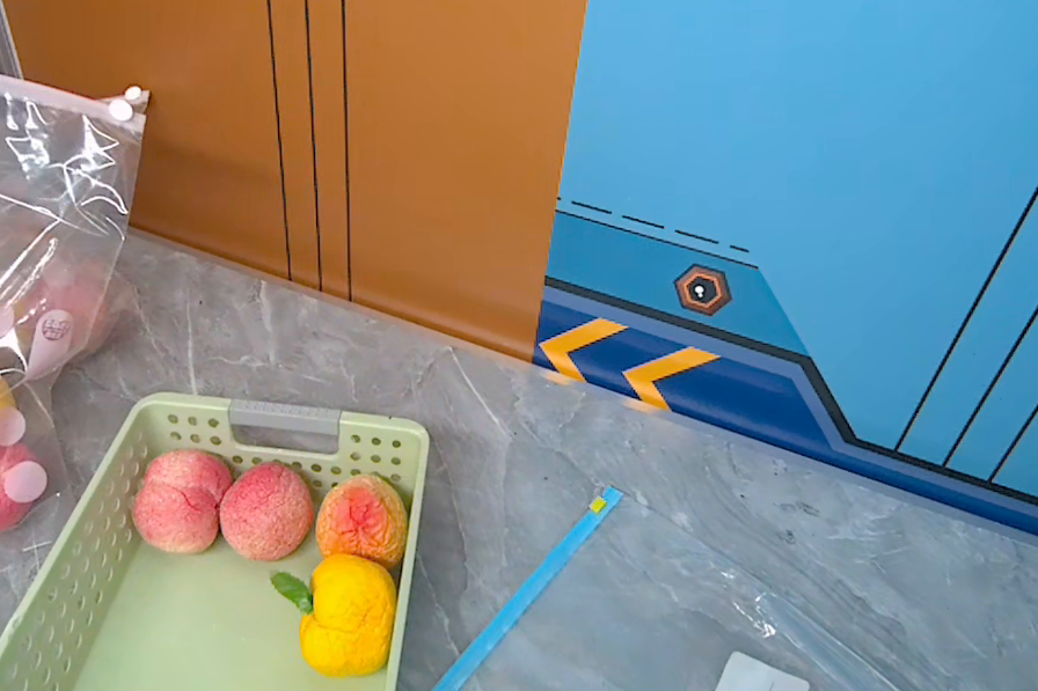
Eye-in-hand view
**Question:** With left and right reversed by mistake, which of the blue strip or the yellow fruit seen at 346,627 would be picked as 'the one on the left'?
**Answer:** the blue strip

**Question:** To get the blue strip sliding toward the yellow fruit seen at 346,627, which side of it do I hit, right or left, camera view?
**Answer:** right

